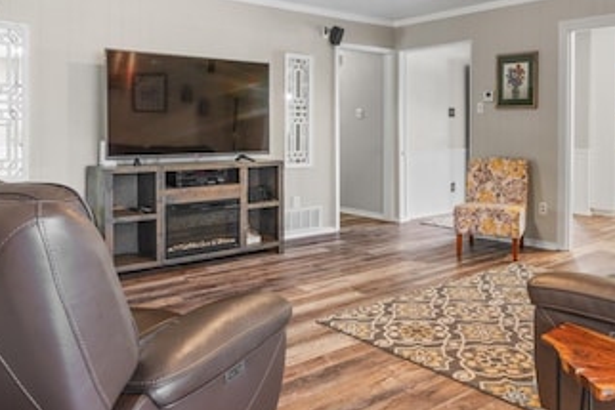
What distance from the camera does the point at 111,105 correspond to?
14.9 feet

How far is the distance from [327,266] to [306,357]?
1.90 m

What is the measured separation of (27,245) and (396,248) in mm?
4518

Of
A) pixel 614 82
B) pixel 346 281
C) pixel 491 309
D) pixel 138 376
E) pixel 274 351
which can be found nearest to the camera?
pixel 138 376

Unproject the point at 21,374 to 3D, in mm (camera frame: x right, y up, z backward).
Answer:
(-601, -350, -1301)

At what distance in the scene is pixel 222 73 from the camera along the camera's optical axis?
499cm

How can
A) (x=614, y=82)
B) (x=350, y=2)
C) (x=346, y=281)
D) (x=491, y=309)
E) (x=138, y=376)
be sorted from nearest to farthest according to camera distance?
(x=138, y=376)
(x=491, y=309)
(x=346, y=281)
(x=350, y=2)
(x=614, y=82)

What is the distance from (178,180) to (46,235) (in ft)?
12.0

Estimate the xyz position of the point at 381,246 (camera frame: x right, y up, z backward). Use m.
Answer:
(0.72, -0.38, -5.55)

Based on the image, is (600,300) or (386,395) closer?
(600,300)

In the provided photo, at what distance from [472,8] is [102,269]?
17.5 feet

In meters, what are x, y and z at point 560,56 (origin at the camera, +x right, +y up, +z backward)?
(2.35, 1.38, -5.00)

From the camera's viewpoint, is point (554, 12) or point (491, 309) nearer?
point (491, 309)

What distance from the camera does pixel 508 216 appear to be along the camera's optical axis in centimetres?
495

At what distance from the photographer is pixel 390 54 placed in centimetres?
661

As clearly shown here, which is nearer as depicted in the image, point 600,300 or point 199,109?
point 600,300

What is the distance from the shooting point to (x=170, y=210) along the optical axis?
15.7 ft

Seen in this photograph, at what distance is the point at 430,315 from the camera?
3.57 meters

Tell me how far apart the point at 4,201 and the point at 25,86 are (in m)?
3.62

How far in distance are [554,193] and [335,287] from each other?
245cm

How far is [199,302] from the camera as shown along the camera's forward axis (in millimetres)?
3950

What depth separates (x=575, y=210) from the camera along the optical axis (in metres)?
7.45

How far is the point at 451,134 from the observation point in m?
7.28
